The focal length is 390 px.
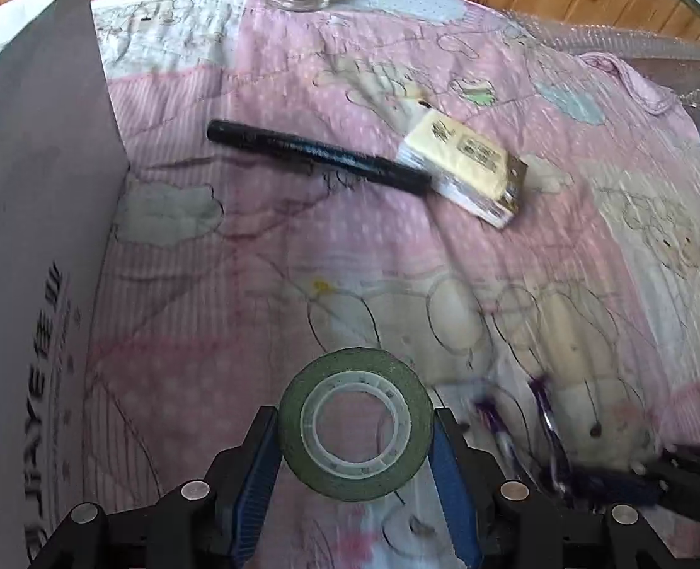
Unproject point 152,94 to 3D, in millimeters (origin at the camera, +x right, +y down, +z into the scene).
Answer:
(-143, -141, 231)

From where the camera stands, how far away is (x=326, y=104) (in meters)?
0.246

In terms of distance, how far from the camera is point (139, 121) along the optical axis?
0.215 metres

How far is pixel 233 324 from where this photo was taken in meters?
0.162

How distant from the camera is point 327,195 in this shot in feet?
0.676

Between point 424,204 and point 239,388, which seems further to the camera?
point 424,204

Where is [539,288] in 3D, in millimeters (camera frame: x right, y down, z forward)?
(108, 1, 203)

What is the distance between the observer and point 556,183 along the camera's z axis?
25.6 cm

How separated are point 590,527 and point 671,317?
9.84 inches

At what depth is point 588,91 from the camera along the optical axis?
0.379 m

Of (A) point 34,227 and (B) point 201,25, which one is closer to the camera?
(A) point 34,227

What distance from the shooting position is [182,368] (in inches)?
5.85

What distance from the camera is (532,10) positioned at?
0.404m

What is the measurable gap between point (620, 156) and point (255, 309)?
0.380 m

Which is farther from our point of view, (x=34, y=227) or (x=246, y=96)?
(x=246, y=96)

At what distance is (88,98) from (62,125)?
30 millimetres

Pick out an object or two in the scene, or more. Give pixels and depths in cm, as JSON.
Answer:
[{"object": "yellow tissue pack", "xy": [465, 169], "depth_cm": 20.0}, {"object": "black pen", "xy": [317, 157], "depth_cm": 20.8}, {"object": "pink cartoon quilt", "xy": [291, 241], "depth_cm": 18.8}, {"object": "green tape roll", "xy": [355, 425], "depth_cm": 15.1}]

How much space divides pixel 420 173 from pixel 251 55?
0.610ft
